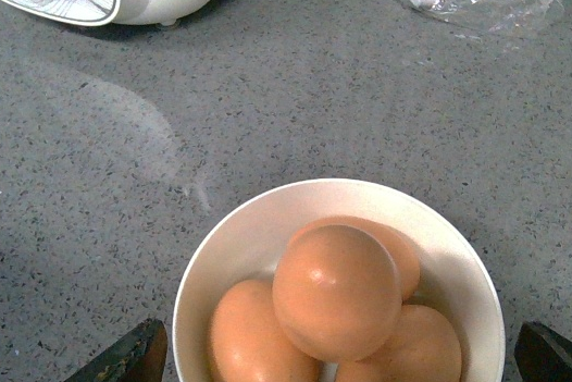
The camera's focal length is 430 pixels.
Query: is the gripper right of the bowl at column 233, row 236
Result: yes
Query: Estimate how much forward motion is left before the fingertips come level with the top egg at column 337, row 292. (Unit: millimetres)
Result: 23 millimetres
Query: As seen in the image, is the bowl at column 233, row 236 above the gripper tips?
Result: yes
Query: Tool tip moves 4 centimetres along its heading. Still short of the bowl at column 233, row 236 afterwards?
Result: yes
